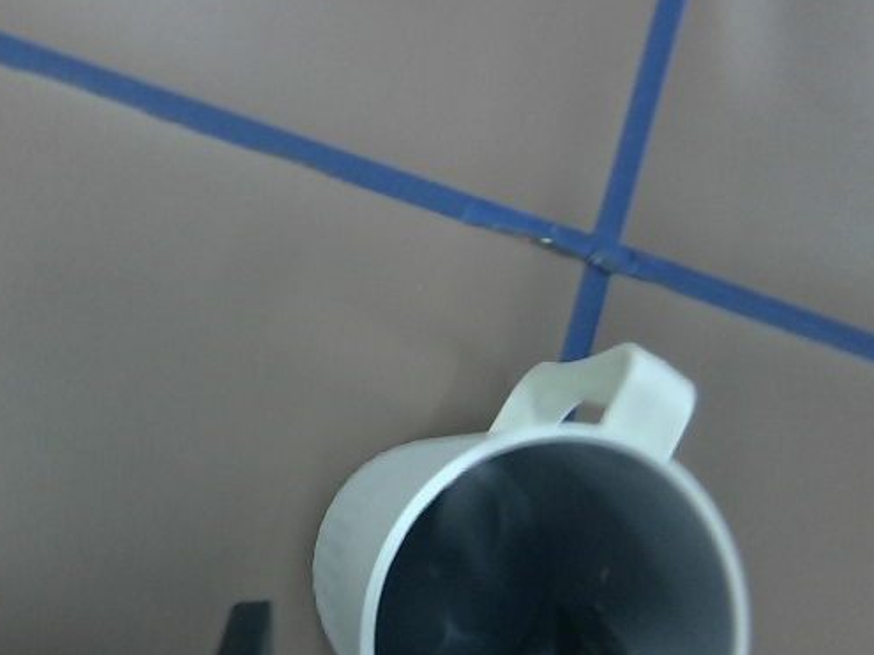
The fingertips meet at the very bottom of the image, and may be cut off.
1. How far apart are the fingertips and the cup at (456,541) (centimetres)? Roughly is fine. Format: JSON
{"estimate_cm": 9}
